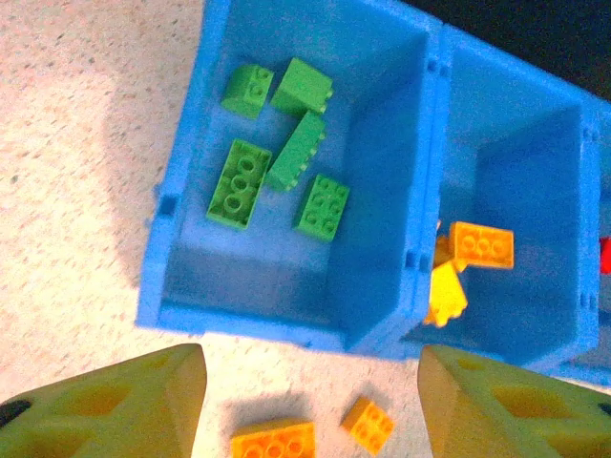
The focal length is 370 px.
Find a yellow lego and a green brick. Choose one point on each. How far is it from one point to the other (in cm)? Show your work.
Yellow lego: at (366, 422), depth ≈ 30.1 cm
Green brick: at (236, 193), depth ≈ 28.7 cm
Offset in the image plane ≈ 21.2 cm
Depth offset = 30.1 - 28.7 = 1.4 cm
Total distance = √(offset in the image plane² + depth offset²) = √(21.2² + 1.4²) = 21.2 cm
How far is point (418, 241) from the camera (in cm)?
22.9
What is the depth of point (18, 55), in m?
0.27
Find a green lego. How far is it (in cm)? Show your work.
Position in the image: (304, 90)
Edge pixels: (293, 114), (316, 69)
Size in pixels = √((316 - 293)² + (114 - 69)²) = 51 px
Physical size ≈ 4.1 cm
Distance from the camera = focal length · physical size / size in pixels = 370 · 4.1 / 51 = 29.7 cm
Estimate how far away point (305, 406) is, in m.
0.30
